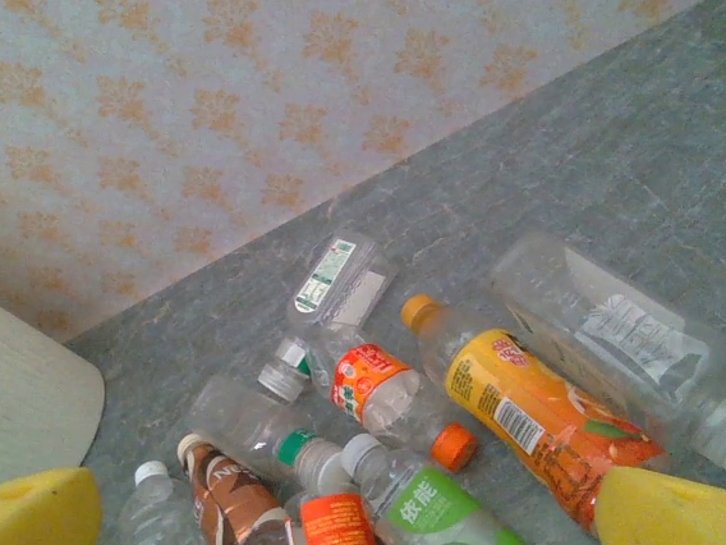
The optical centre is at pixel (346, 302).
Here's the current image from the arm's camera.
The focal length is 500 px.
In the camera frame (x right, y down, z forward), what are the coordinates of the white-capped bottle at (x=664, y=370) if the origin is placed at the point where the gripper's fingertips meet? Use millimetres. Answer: 158, -2, 154
